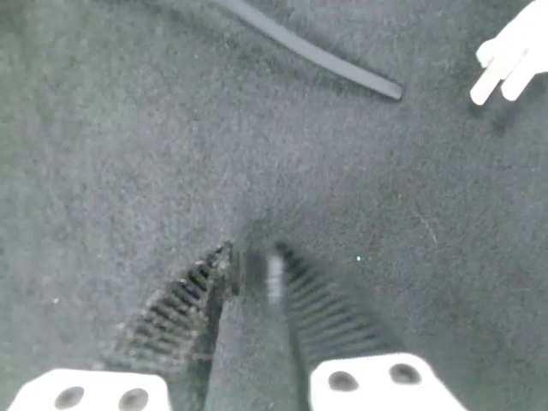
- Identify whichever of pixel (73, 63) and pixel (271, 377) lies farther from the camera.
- Pixel (271, 377)
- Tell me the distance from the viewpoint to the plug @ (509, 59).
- About 0.121 metres
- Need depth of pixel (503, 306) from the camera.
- About 0.145 metres
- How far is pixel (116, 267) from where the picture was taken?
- About 0.129 metres
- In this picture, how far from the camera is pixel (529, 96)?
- About 0.134 metres
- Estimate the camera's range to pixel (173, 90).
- About 0.122 metres
